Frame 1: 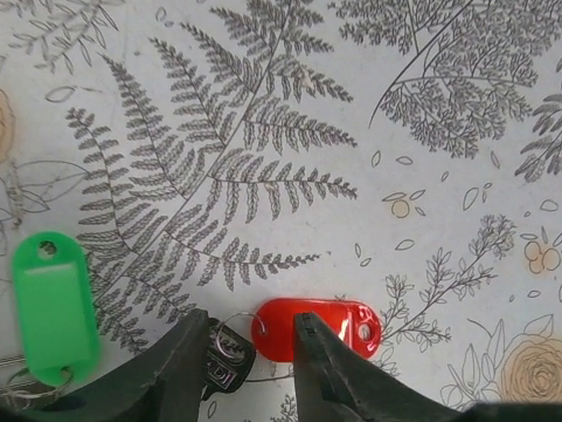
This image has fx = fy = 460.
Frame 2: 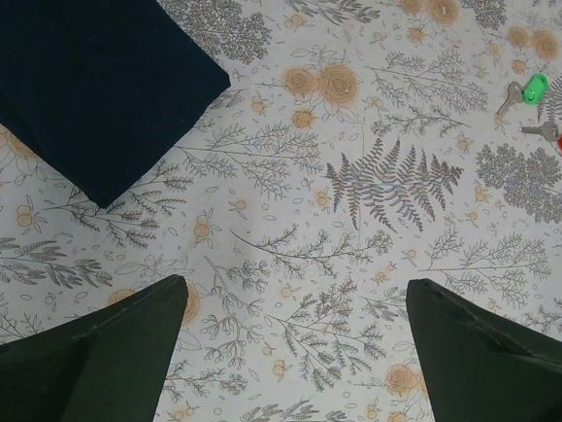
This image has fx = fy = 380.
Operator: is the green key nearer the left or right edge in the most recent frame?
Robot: Right.
